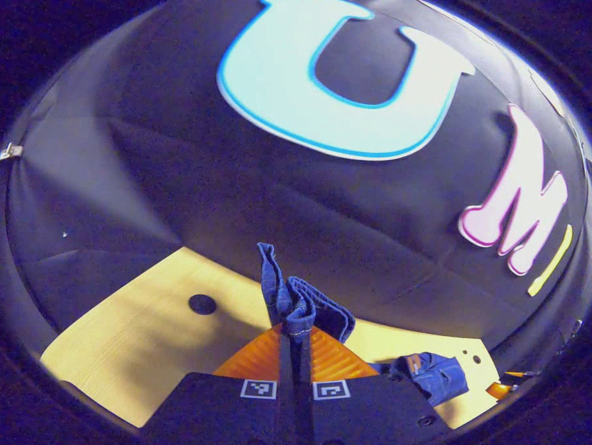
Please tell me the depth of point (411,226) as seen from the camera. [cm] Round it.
32 centimetres from the camera.
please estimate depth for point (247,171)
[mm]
Close to 335 millimetres.
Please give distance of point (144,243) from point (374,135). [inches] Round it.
It comes to 23 inches.
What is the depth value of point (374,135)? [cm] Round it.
Roughly 26 centimetres from the viewpoint.
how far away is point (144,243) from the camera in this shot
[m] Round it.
I'd say 0.46 metres.
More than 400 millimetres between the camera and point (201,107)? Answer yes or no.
no
